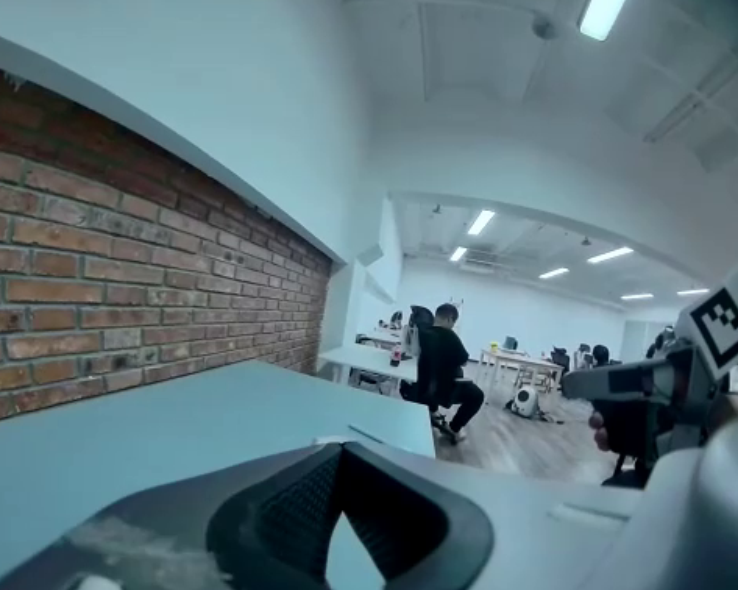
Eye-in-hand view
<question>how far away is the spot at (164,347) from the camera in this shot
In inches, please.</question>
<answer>~20.7 in</answer>
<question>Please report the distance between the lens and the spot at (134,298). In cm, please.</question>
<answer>~43.0 cm</answer>
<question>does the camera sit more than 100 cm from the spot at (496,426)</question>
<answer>yes</answer>
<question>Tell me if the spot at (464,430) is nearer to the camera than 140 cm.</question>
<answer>no</answer>
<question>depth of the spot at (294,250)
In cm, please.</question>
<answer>~124.2 cm</answer>
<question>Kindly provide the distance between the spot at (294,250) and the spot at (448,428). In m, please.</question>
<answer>~1.979 m</answer>
